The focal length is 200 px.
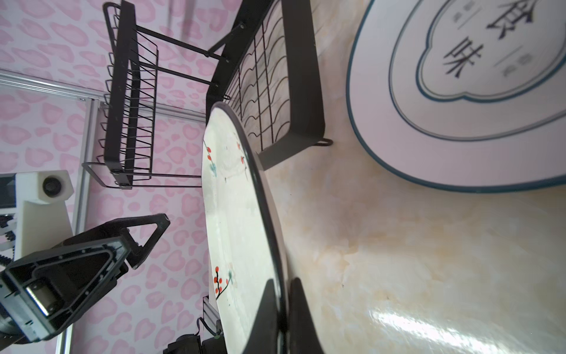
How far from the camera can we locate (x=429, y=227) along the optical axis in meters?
0.165

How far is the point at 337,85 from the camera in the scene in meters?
0.254

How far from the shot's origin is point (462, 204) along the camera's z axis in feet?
0.488

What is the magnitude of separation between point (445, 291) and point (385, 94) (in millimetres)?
166

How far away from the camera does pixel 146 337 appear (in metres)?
0.689

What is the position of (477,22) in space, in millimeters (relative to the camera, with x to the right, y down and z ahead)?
(141, -104, 141)

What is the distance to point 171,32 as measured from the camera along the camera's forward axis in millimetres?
550

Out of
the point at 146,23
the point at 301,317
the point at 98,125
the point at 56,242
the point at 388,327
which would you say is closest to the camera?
the point at 301,317

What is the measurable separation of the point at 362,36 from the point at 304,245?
25.2 cm

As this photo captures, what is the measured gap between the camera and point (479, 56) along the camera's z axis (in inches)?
5.50

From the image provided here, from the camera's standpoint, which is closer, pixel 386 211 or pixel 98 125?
pixel 386 211

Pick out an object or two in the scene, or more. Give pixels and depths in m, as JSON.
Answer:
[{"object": "plate", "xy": [233, 214], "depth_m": 0.181}]

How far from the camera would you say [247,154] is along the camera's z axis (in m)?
0.092

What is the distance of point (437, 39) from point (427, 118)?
0.194 feet

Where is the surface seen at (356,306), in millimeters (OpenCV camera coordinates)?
(84, 134, 221)

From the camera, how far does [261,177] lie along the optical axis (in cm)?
8.6

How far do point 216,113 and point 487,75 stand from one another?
18.9cm

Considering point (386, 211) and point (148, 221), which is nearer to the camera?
point (386, 211)
